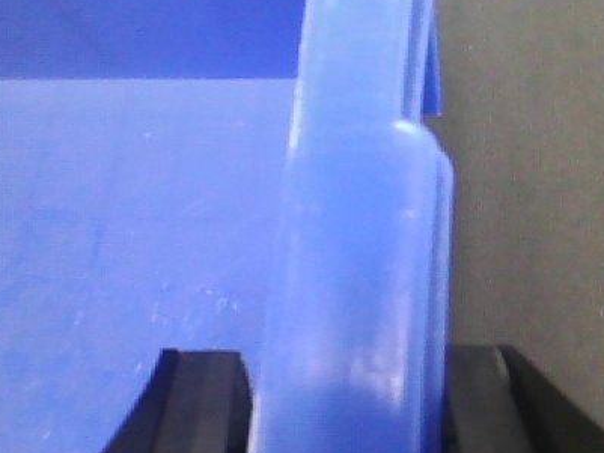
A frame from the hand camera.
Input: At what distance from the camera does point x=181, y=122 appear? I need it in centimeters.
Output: It's about 31.2cm away.
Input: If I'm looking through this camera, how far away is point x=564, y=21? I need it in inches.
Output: Roughly 22.2in.
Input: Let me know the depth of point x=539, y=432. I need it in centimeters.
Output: Close to 8.8cm.
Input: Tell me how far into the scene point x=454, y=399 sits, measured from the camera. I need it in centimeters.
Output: It's 9.6cm away.
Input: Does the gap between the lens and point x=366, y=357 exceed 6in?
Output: nope
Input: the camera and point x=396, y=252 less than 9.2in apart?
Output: yep
